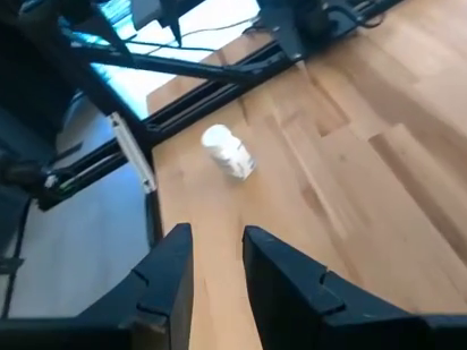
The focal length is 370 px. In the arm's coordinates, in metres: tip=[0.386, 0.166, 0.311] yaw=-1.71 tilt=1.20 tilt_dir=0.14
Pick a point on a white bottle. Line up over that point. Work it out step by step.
White bottle: at (228, 151)
Spot straight below the gripper: below the picture
Gap right in the picture ≈ -0.112 m
Gap up in the picture ≈ 0.310 m
Picture right, in the arm's axes = (cos(yaw), sin(yaw)) = (cos(-1.71), sin(-1.71)) = (-0.139, -0.990)
Picture up, in the arm's axes = (-sin(yaw), cos(yaw)) = (0.990, -0.139)
Move = gap right × picture right + gap up × picture up = -0.112 × (-0.139, -0.990) + 0.310 × (0.990, -0.139) = (0.322, 0.068) m
Goal = tip + move = (0.386, 0.166) + (0.322, 0.068) = (0.708, 0.234) m
Distance to move = √(0.322² + 0.068²) = 0.329 m
Lined up already (within 0.02 m)? 0.329 ≥ 0.02, so no
